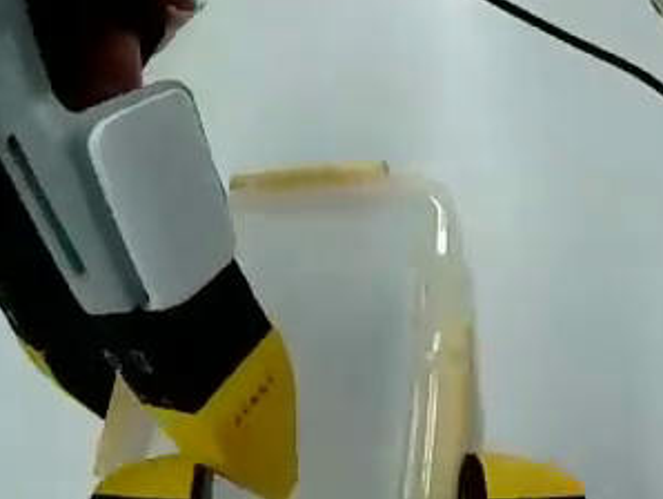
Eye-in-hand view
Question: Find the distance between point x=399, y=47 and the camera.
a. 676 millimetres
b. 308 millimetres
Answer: b

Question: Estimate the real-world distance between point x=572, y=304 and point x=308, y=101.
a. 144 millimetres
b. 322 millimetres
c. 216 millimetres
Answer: c

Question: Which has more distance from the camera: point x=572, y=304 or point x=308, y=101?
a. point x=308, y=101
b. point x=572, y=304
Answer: a

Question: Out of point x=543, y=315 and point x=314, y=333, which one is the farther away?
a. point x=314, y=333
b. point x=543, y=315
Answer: a

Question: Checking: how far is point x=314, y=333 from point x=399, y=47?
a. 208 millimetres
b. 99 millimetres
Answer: a

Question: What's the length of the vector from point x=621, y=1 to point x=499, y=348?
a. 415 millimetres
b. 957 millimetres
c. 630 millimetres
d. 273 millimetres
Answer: d

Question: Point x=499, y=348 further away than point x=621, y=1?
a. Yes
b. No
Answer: b

